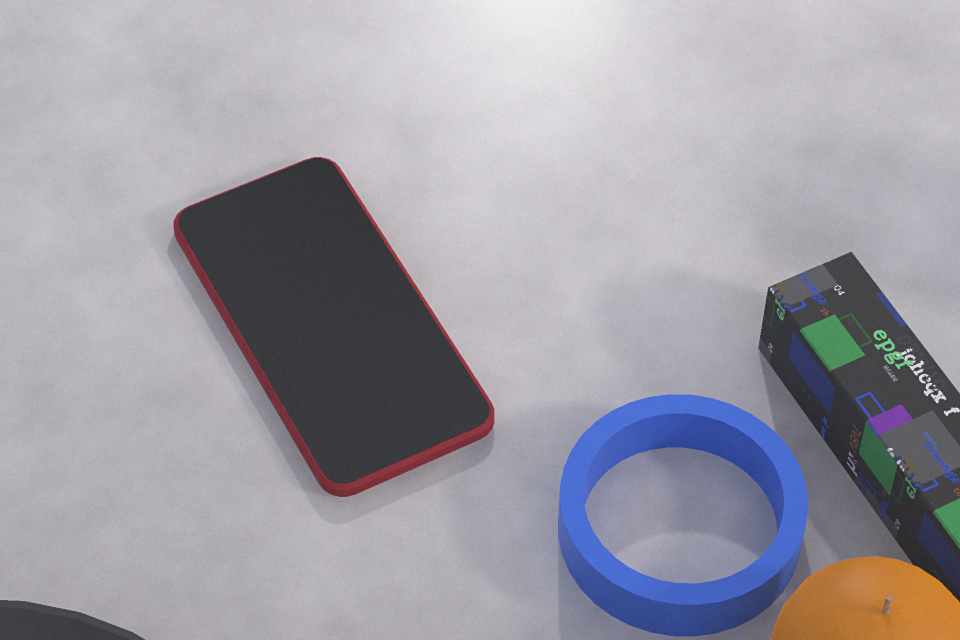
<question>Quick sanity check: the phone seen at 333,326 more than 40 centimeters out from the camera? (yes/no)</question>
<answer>yes</answer>
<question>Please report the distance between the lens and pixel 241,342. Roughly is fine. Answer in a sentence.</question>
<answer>Pixel 241,342 is at a depth of 103 centimeters.</answer>
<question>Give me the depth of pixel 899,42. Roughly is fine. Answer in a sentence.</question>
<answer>Pixel 899,42 appears at a camera distance of 114 centimeters.</answer>
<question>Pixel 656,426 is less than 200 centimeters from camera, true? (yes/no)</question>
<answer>yes</answer>
